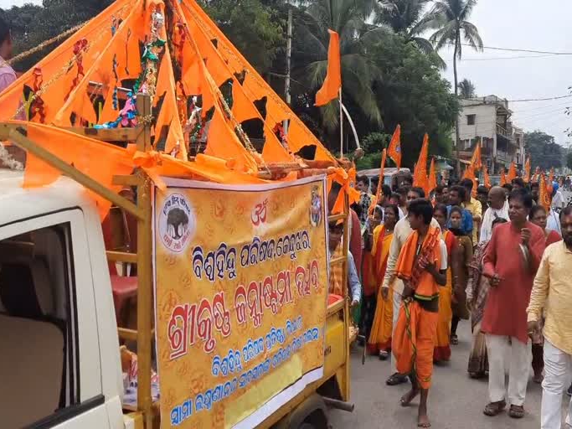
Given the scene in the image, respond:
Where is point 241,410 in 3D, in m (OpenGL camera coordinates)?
(-0.19, -0.86, -2.38)

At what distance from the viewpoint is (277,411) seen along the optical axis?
8.93 feet

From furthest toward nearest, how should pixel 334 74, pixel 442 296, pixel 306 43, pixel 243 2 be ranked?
pixel 306 43 → pixel 243 2 → pixel 442 296 → pixel 334 74

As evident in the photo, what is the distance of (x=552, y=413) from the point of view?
149 inches

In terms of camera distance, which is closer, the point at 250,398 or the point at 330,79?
the point at 250,398

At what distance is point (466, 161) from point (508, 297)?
39418 millimetres

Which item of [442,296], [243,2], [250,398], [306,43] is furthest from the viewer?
[306,43]

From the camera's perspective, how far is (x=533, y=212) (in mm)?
5751

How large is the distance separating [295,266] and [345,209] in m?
1.03

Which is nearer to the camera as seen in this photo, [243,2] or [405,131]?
[243,2]

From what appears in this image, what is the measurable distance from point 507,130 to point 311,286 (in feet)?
220

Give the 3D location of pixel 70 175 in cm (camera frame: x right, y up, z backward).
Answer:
(-64, 12, -162)

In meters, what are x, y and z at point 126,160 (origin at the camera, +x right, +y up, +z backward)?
(-0.54, 0.18, -1.85)

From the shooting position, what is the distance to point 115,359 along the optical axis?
5.99 feet

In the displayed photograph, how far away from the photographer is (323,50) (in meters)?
21.8

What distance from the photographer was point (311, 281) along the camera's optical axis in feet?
10.2

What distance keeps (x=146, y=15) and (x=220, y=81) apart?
0.75m

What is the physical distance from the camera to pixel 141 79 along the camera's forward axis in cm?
298

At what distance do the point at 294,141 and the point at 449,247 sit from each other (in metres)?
2.66

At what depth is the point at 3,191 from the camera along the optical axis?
1.68 m

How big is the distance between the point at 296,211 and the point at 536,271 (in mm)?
2566

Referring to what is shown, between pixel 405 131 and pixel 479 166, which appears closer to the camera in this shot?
pixel 479 166

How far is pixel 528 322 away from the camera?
389 cm
